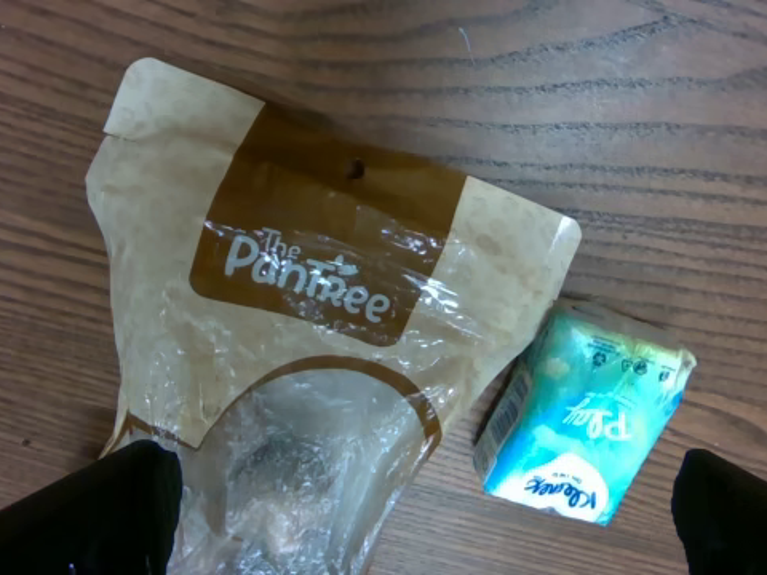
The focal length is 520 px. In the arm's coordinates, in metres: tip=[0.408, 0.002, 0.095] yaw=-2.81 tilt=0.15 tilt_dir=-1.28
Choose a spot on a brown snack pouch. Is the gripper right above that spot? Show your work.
Brown snack pouch: pixel (309, 320)
Spot straight below the gripper: (418, 317)
Error right in the image ≈ -0.036 m
Error up in the image ≈ 0.000 m
Image right, in the arm's axes = (cos(yaw), sin(yaw)) = (cos(-2.81), sin(-2.81)) = (-0.946, -0.326)
Image up, in the arm's axes = (-sin(yaw), cos(yaw)) = (0.326, -0.946)
Move = error right * image right + error up * image up = -0.036 * (-0.946, -0.326) + 0.000 * (0.326, -0.946) = (0.034, 0.012) m
New position = tip + move = (0.408, 0.002) + (0.034, 0.012) = (0.442, 0.014) m
Length of the move = sqrt(0.034^2 + 0.012^2) = 0.036 m
Lined up (within 0.02 m)? 0.036 >= 0.02, so no
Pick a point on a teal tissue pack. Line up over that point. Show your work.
Teal tissue pack: pixel (588, 424)
Spot straight below the gripper: (418, 317)
Error right in the image ≈ 0.058 m
Error up in the image ≈ -0.036 m
Image right, in the arm's axes = (cos(yaw), sin(yaw)) = (cos(-2.81), sin(-2.81)) = (-0.946, -0.326)
Image up, in the arm's axes = (-sin(yaw), cos(yaw)) = (0.326, -0.946)
Move = error right * image right + error up * image up = 0.058 * (-0.946, -0.326) + (-0.036) * (0.326, -0.946) = (-0.067, 0.015) m
New position = tip + move = (0.408, 0.002) + (-0.067, 0.015) = (0.341, 0.017) m
Length of the move = sqrt((-0.067)^2 + 0.015^2) = 0.069 m
Already lined up (within 0.02 m)? 0.069 >= 0.02, so no
